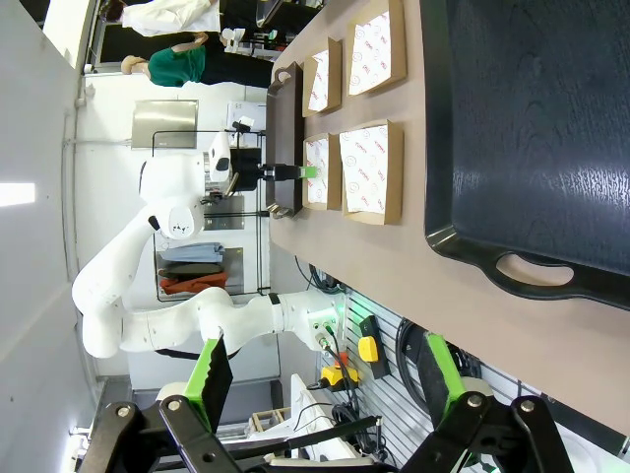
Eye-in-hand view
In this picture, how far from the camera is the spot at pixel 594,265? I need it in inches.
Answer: 8.8
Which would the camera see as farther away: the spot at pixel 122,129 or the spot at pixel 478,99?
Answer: spot at pixel 122,129
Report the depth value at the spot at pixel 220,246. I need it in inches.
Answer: 159.4
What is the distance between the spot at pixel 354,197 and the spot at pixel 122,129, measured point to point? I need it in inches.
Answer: 149.3
